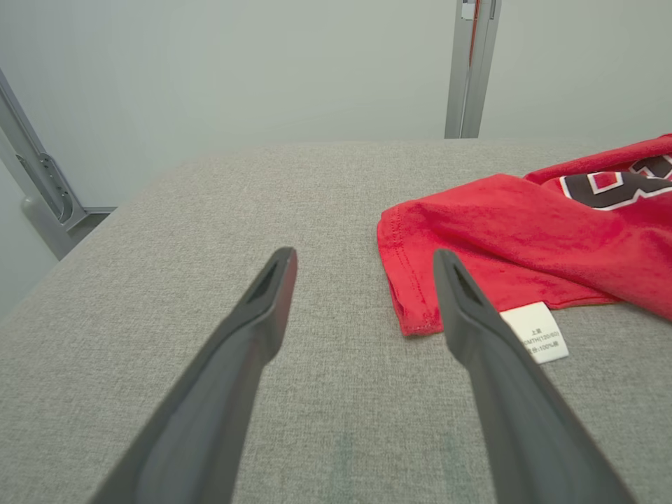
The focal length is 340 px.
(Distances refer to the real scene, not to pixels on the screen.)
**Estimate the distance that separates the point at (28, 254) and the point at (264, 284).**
about 80.0 centimeters

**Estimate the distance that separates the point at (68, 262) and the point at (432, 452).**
about 33.0 centimeters

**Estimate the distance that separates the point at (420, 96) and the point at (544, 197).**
about 53.6 centimeters

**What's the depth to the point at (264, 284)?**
about 9.1 centimeters

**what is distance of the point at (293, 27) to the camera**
about 62.5 centimeters

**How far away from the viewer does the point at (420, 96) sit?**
about 67.3 centimeters

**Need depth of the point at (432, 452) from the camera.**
about 15.4 centimeters

